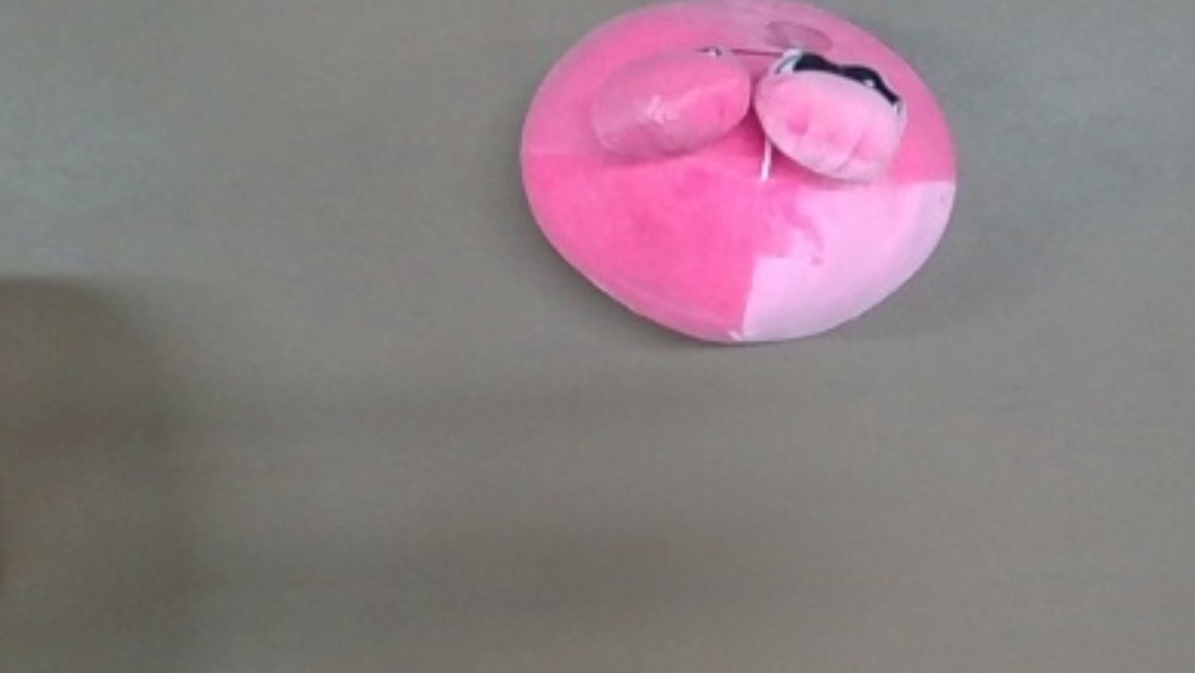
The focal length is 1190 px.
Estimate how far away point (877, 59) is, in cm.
51.2
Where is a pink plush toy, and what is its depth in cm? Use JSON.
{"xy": [735, 161], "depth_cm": 45.2}
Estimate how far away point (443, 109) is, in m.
0.594
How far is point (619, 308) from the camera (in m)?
0.606
